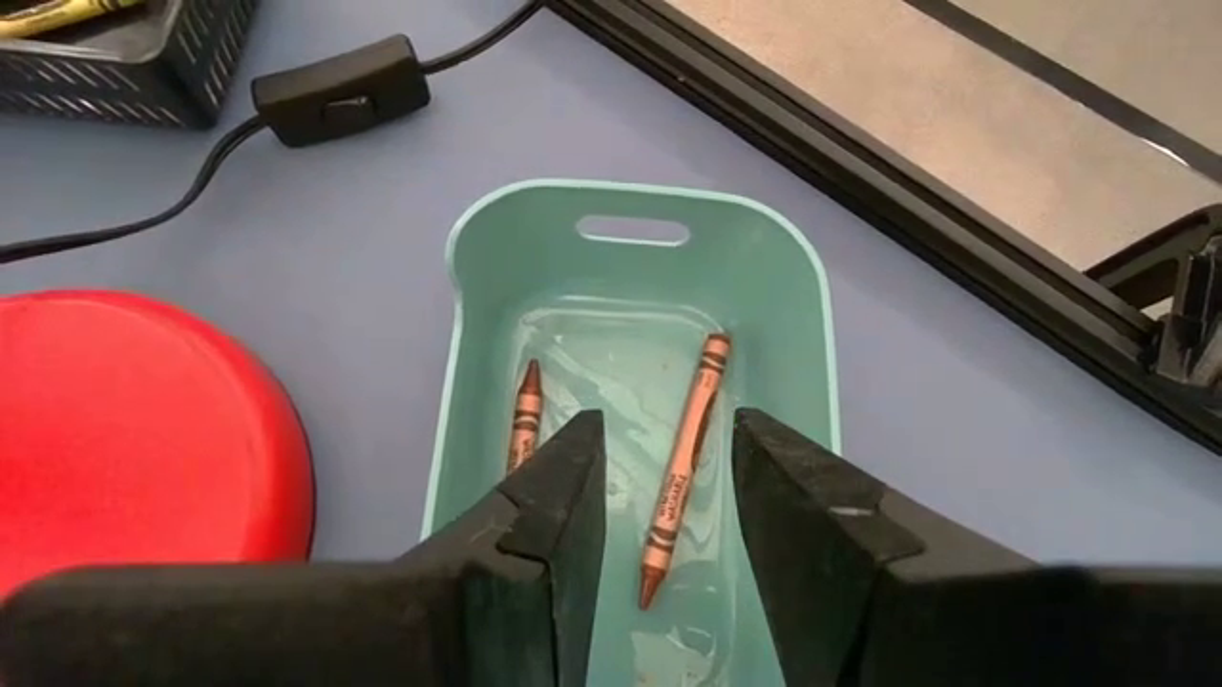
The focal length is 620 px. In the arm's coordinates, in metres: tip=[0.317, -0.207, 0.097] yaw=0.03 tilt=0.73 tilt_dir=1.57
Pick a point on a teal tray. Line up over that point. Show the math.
Teal tray: at (640, 268)
Where the gripper would land: (638, 512)
Gap right in the image ≈ 0.000 m
Gap up in the image ≈ 0.076 m
Image right, in the arm's axes = (cos(yaw), sin(yaw)) = (cos(0.03), sin(0.03)) = (1.000, 0.030)
Image up, in the arm's axes = (-sin(yaw), cos(yaw)) = (-0.030, 1.000)
Move = gap right × image right + gap up × image up = 0.000 × (1.000, 0.030) + 0.076 × (-0.030, 1.000) = (-0.002, 0.076) m
Target = tip + move = (0.317, -0.207) + (-0.002, 0.076) = (0.315, -0.131) m
Length of the move = √((-0.002)² + 0.076²) = 0.076 m
Lined up before the move (within 0.02 m)? 0.076 ≥ 0.02, so no
